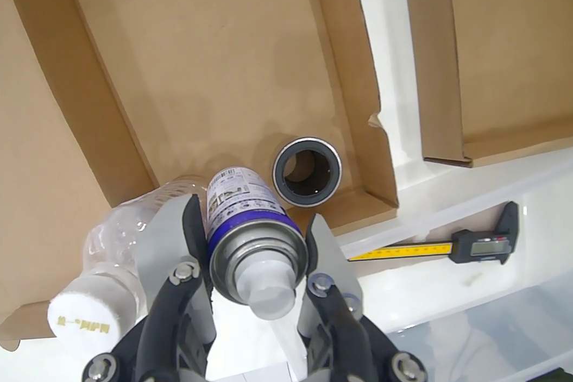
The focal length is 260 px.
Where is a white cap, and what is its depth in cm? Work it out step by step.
Location: (266, 278)
Edges: (256, 252), (278, 318)
Size in pixels = √((278 − 256)² + (318 − 252)²) = 70 px
True size ≈ 2.7 cm
Depth = focal length × true size ÷ size in pixels = 260 × 2.7 ÷ 70 = 10.0 cm
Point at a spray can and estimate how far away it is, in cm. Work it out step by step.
Location: (258, 254)
Edges: (208, 246), (303, 239)
Size in pixels = √((303 − 208)² + (246 − 239)²) = 95 px
True size ≈ 4.1 cm
Depth = focal length × true size ÷ size in pixels = 260 × 4.1 ÷ 95 = 11.2 cm
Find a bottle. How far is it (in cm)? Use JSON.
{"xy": [89, 315], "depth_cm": 9.3}
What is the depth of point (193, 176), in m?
0.254
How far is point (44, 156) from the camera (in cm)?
19.9
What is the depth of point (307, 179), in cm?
25.2
